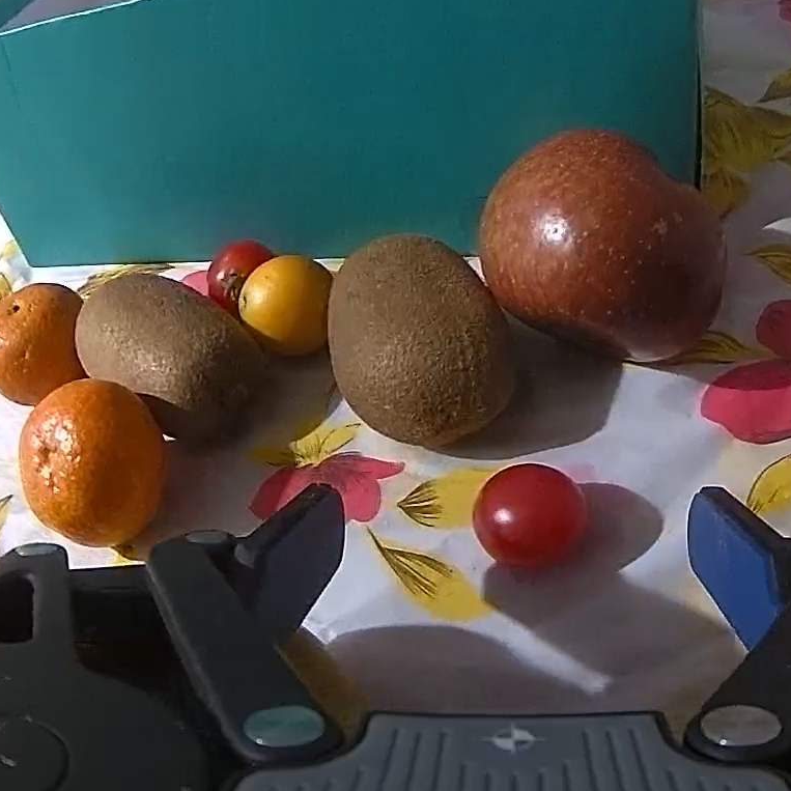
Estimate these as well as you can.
If you set the dark red apple @ (603, 254) next to the red fruit @ (529, 511) on a table, which would be smaller?
red fruit
Is the yellow tomato @ (281, 301) found to the left or right of the dark red apple @ (603, 254) in this wrist-cam image?
left
Would moving the red fruit @ (529, 511) left or right bring it to the horizontal centre of the image?
left
